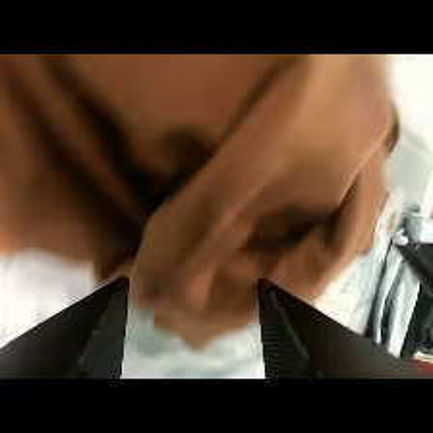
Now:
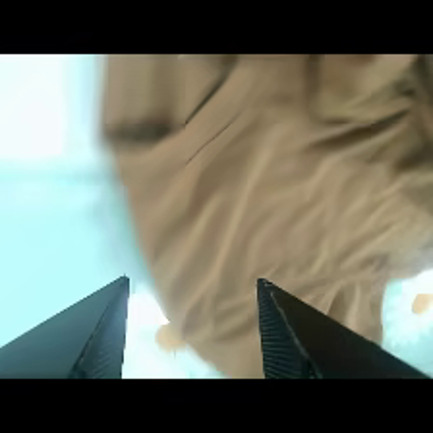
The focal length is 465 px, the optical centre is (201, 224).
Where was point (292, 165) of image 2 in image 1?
out of view
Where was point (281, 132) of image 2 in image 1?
out of view
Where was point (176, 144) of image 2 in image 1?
out of view
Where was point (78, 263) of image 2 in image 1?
out of view
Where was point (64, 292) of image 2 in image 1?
out of view
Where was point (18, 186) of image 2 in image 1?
out of view
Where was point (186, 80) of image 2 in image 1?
out of view
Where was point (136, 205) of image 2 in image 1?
out of view
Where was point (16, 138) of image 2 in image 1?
out of view
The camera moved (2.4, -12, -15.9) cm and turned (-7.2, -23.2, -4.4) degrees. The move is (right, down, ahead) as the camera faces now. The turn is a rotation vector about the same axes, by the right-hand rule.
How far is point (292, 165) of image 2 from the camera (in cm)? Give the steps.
Same point in image 1: out of view, so can't triangulate
Depth ≈ 34.9 cm
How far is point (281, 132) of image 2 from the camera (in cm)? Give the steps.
Same point in image 1: out of view, so can't triangulate
Depth ≈ 33.1 cm
